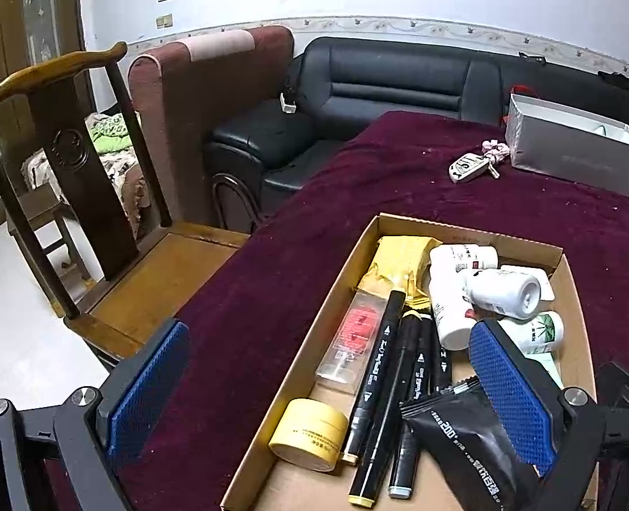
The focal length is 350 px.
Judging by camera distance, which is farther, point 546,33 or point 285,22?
point 285,22

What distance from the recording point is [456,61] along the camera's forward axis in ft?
4.129

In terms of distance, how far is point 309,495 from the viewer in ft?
0.568

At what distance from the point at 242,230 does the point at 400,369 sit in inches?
52.99

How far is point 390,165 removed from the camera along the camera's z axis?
0.483 m

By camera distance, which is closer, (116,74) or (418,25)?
(116,74)

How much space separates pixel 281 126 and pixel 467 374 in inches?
52.18

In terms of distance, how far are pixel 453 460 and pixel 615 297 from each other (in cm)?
27.7

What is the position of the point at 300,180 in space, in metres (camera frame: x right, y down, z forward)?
(-0.051, -0.269, 1.240)

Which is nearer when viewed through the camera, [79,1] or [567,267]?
[567,267]

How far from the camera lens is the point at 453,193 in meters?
0.442

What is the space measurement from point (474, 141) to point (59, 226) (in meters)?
1.489

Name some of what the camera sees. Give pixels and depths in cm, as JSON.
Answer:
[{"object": "black pouch", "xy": [473, 448], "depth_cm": 15.5}, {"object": "wooden chair", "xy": [57, 177], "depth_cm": 55.1}, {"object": "black sofa", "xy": [381, 97], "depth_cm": 142.2}, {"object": "shallow cardboard tray", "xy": [301, 355], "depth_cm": 21.9}, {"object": "yellow tape roll", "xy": [307, 426], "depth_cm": 17.5}]

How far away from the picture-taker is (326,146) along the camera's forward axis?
1486mm

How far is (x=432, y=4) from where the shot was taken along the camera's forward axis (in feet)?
4.226

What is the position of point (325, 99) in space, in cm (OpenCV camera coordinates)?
(4.5, -71.9, 149.9)

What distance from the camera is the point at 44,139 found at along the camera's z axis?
1.668 feet

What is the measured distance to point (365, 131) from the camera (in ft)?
2.063
